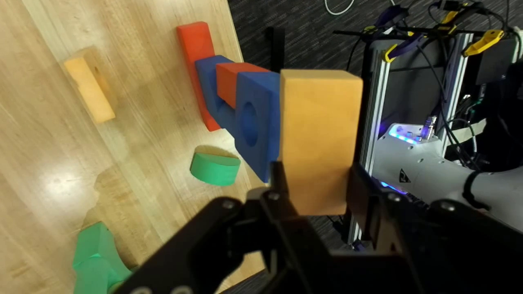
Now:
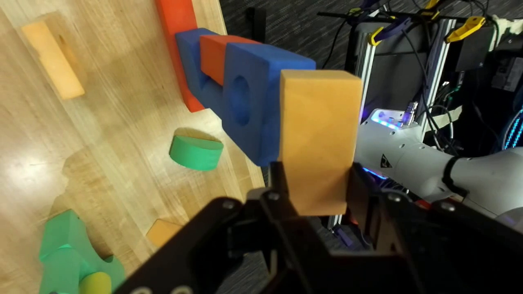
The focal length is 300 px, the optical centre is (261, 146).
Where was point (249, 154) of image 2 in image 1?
[257, 171]
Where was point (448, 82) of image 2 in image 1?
[469, 95]
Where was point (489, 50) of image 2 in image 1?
[512, 61]
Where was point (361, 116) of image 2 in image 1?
[378, 131]
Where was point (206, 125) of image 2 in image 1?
[223, 142]
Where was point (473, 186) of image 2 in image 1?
[494, 201]
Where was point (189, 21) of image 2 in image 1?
[207, 49]
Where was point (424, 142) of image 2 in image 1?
[445, 156]
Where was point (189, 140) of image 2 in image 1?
[208, 157]
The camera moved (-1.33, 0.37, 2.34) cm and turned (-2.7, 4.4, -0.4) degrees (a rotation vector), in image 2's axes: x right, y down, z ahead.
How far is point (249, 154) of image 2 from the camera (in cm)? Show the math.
In image 1: (257, 171)
Lens distortion: small
Corrected for the turn = (257, 171) rotated by (2.7, -4.4, 0.4) degrees = (234, 157)
Shift in x = 234 - 249 = -15 px
Pixels from centre = 234 - 261 = -27 px
Depth = (focal length * move right - pixels from centre * move ahead) / shift = (300 * (-1.33) - (-27) * 2.34) / (-15) = (-399 - (-63.18)) / (-15) = -335.82 / (-15) = 22.4 cm
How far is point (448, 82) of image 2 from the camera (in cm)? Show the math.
In image 1: (469, 95)
Lens distortion: small
Corrected for the turn = (469, 95) rotated by (2.7, -4.4, 0.4) degrees = (439, 84)
Shift in x = 439 - 448 = -9 px, too small to triangulate
Depth ~ 87.8 cm
